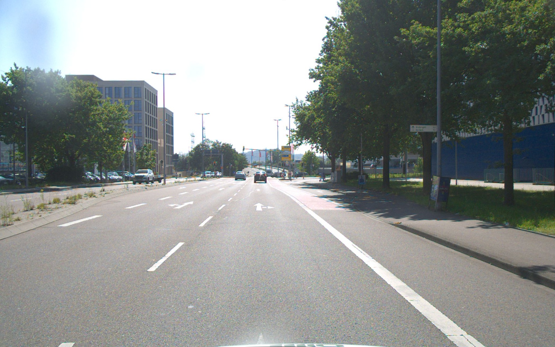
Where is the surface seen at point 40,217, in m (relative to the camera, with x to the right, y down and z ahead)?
(-6.85, 1.25, 13.25)

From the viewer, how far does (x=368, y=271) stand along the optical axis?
720 cm

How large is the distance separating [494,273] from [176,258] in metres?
5.24

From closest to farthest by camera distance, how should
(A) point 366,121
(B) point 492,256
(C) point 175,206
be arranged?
1. (B) point 492,256
2. (C) point 175,206
3. (A) point 366,121

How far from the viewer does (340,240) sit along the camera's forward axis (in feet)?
35.7

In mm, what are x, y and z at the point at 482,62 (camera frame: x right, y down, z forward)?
(7558, -3859, 17558)

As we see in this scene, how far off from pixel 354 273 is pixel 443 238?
416cm

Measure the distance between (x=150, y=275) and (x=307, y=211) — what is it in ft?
39.9

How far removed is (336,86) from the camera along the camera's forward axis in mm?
30023

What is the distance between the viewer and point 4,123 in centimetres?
4168

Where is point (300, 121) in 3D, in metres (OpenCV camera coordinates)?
(2.34, -5.94, 59.42)

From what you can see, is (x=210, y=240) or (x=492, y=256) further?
(x=210, y=240)

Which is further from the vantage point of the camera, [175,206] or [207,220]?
[175,206]

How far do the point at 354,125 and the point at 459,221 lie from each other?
25118mm

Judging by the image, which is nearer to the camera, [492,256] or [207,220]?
[492,256]

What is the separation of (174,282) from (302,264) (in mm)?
2208

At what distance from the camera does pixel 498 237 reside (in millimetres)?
10242

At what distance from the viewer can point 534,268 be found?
7.08 metres

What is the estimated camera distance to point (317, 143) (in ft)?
209

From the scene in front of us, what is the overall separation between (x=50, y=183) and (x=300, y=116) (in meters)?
29.5

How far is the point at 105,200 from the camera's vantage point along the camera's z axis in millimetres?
23082

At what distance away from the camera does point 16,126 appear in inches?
1765

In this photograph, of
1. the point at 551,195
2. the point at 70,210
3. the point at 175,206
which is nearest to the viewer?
the point at 70,210
